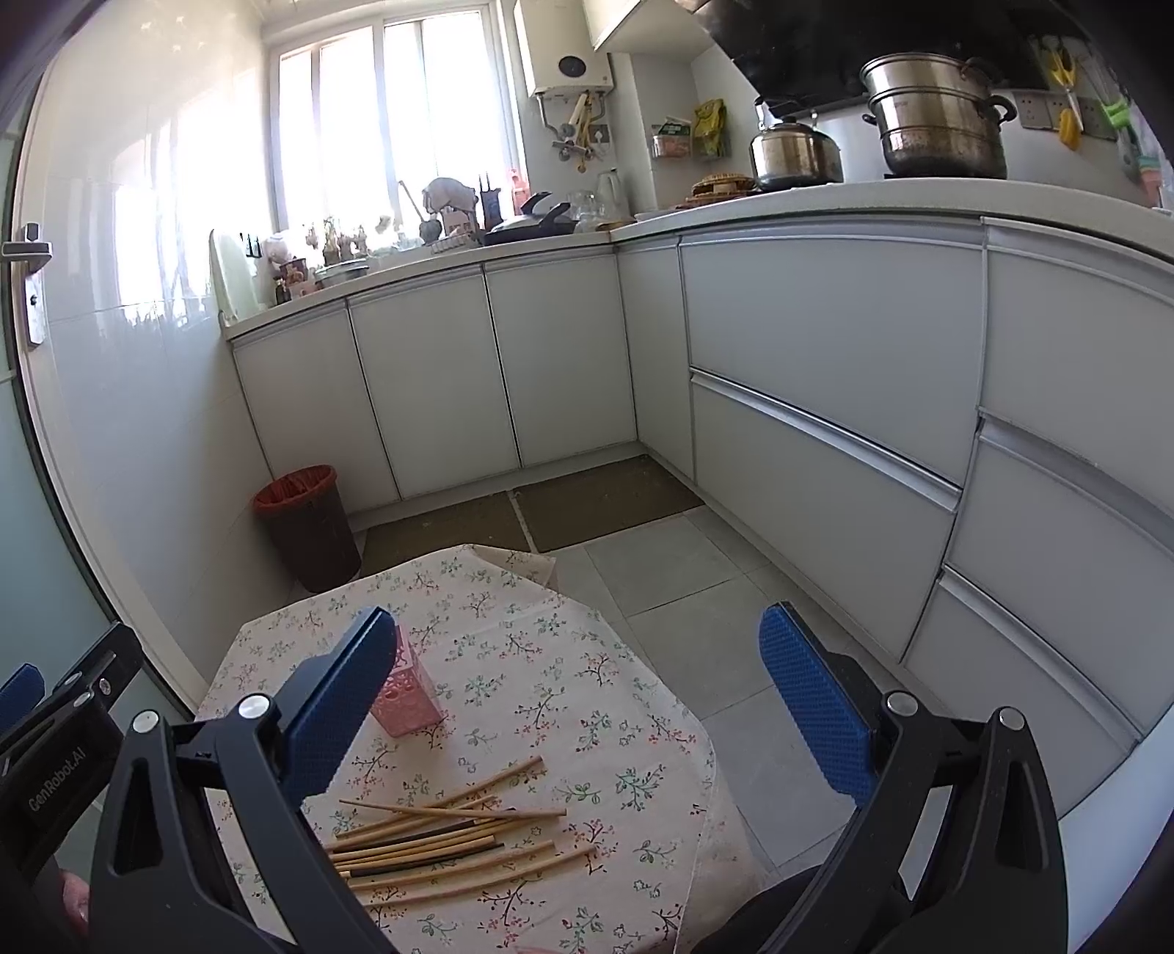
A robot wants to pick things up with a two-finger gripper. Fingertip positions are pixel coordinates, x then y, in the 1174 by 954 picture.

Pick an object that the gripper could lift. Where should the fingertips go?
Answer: [[488, 793], [488, 842]]

